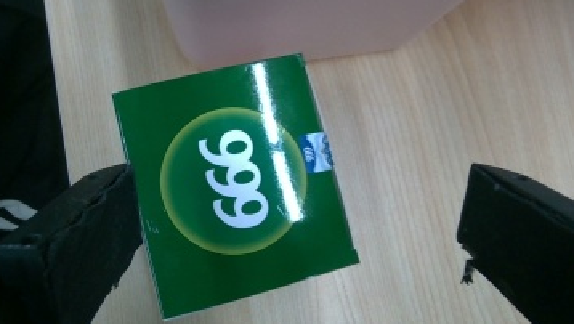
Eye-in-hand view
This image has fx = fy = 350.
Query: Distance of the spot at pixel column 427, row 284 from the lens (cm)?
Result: 22.0
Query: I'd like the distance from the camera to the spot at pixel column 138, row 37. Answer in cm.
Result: 20.4
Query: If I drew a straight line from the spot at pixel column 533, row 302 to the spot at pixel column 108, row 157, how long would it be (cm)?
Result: 19.8
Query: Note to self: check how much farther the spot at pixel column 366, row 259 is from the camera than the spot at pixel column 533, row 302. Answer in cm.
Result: 14.3
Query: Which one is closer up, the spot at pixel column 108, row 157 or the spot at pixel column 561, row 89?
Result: spot at pixel column 108, row 157
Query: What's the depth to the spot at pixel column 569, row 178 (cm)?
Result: 24.3
